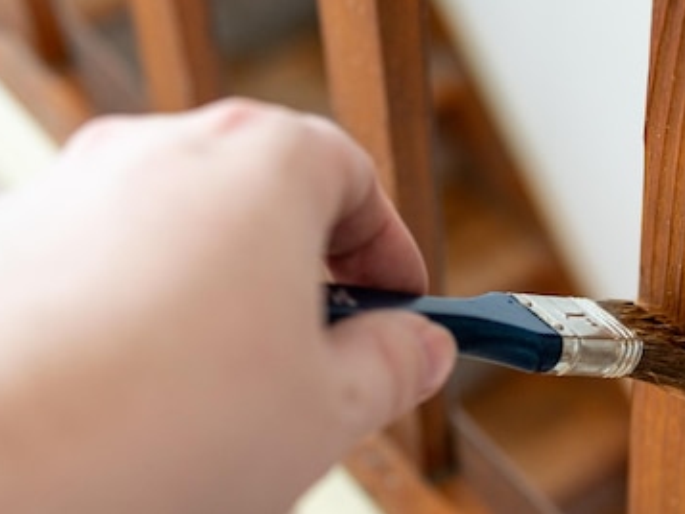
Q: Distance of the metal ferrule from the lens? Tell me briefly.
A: Somewhere near 588 mm.
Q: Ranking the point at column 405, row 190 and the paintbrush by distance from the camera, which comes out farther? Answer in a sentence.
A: The point at column 405, row 190 is further.
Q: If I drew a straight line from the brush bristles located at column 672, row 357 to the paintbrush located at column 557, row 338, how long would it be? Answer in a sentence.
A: I'd say 40 mm.
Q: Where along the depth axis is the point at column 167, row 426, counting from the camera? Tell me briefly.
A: Somewhere near 475 mm.
